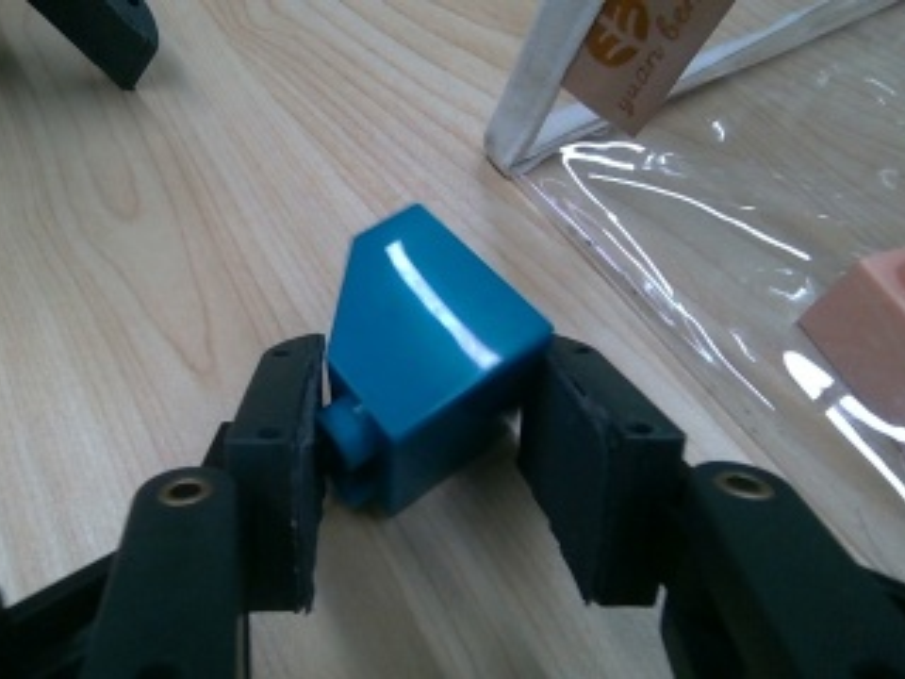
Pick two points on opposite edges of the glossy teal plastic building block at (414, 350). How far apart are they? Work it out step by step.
True size ≈ 3.2 cm
Opposite edges: (331, 443), (488, 268)
Size in the image = sqrt((488 - 331)^2 + (443 - 268)^2) = 235 px
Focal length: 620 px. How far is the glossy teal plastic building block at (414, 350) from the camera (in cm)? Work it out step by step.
Distance = focal length * true size / size in the image = 620 * 3.2 / 235 = 8.4 cm
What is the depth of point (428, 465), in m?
0.085
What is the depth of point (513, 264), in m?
0.132
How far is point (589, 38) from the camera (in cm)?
11.2
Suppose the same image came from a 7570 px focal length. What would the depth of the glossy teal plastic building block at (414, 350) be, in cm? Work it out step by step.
Distance = focal length * true size / size in the image = 7570 * 3.2 / 235 = 103.1 cm
